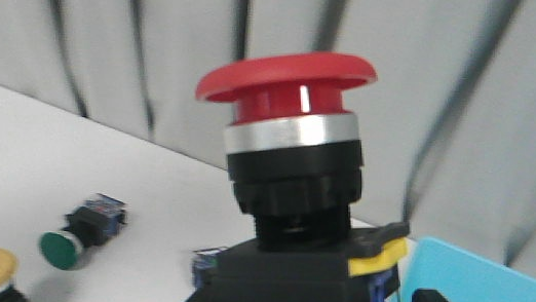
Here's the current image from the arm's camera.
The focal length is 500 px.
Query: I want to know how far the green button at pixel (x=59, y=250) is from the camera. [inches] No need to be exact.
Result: 18
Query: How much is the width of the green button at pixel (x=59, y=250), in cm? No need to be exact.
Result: 4
